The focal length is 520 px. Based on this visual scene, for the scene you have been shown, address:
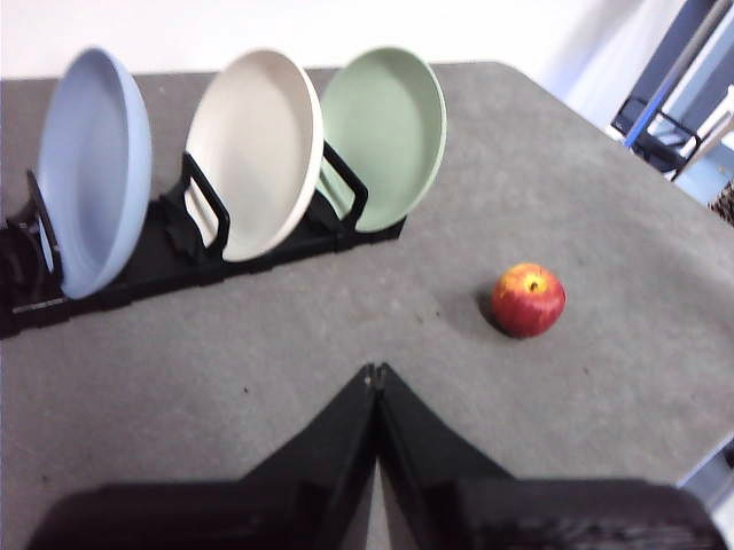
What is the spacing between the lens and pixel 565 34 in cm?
121.2

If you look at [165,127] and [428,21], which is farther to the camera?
[428,21]

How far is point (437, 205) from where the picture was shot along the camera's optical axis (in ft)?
2.28

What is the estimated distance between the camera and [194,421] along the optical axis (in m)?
0.41

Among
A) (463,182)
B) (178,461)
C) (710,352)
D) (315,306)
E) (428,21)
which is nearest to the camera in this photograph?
(178,461)

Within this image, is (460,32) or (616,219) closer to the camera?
(616,219)

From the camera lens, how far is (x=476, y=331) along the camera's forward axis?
55.2 centimetres

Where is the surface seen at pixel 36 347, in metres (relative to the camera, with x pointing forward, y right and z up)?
(0.418, -0.271, -0.057)

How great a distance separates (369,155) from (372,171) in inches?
0.80

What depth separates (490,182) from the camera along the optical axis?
769mm

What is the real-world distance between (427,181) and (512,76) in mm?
693

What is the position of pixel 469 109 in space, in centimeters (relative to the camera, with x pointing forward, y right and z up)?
(92.7, 16.7, 29.6)

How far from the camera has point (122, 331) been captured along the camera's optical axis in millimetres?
447

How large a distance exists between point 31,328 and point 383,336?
0.991ft

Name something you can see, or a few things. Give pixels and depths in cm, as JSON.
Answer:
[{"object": "yellow plate", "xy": [256, 149], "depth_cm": 52.4}, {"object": "rack", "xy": [173, 246], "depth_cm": 51.4}]

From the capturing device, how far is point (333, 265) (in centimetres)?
56.7

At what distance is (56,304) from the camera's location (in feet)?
1.39

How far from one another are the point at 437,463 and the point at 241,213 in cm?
47.0
